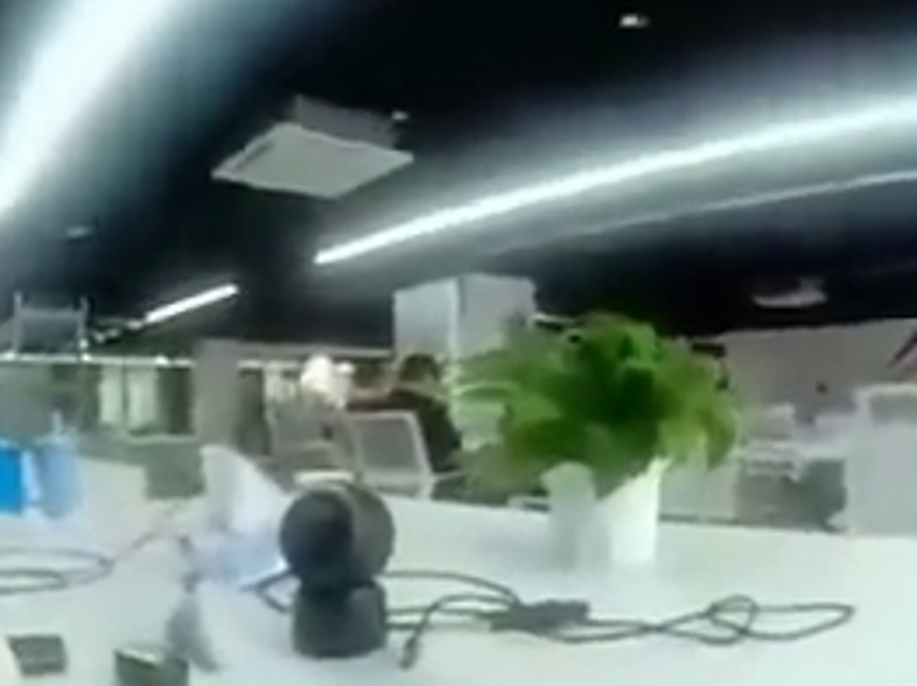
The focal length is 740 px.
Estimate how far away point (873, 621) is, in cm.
55.8
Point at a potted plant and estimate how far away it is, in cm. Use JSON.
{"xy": [603, 400], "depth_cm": 83.2}
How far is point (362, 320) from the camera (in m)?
5.32
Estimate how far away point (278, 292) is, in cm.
527.6
